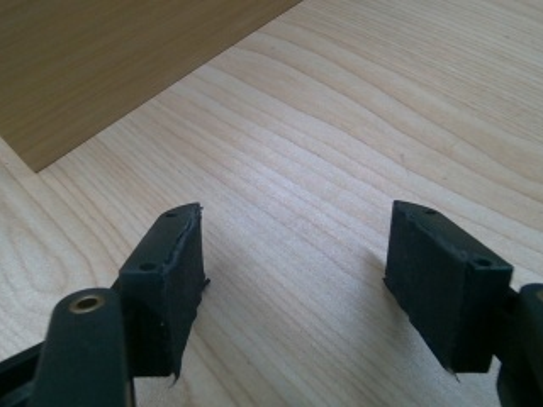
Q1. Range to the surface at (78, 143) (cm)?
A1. Maybe 13.1 centimeters.

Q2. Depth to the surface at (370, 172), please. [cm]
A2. Estimated at 12.8 centimeters.

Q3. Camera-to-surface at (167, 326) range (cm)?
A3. Close to 6.3 centimeters.

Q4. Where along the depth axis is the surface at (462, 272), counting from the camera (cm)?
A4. 6.4 centimeters or so.

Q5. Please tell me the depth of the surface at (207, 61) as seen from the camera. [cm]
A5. About 15.6 centimeters.

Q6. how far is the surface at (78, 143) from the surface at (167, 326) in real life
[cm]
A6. Looks like 9.6 centimeters.

